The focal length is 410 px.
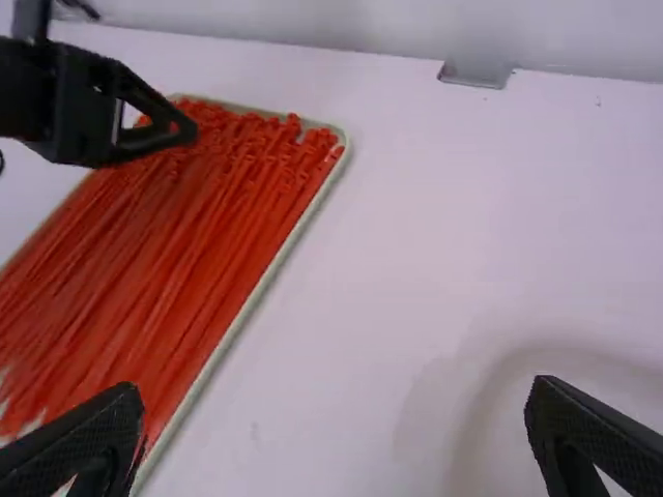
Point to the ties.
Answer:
(156, 259)

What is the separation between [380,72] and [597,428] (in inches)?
16.21

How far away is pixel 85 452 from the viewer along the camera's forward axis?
74mm

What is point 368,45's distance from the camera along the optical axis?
457 mm

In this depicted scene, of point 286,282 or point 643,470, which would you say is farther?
point 286,282

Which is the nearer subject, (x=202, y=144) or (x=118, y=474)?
(x=118, y=474)

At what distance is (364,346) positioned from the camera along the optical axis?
0.275 meters

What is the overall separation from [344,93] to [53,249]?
32.3 cm

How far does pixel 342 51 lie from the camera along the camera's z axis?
459 millimetres

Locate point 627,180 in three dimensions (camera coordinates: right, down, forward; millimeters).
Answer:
(213, -53, 291)

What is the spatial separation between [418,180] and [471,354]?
149mm

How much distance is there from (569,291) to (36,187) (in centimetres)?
53.2

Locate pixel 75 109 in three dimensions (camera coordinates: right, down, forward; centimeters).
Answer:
(-14.5, -8.1, 22.7)

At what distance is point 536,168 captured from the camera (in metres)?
0.315

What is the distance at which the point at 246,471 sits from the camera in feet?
0.826

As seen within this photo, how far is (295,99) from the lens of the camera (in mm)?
430

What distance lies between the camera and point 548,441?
0.282 ft

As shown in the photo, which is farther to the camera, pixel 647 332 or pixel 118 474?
pixel 647 332
